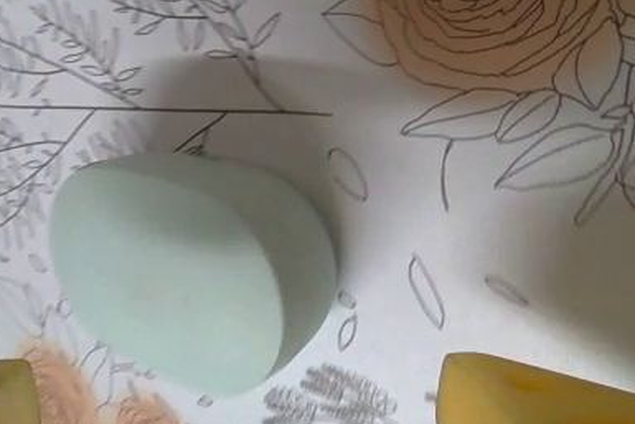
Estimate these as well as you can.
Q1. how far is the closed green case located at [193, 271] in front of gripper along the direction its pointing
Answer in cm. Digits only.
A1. 2.1

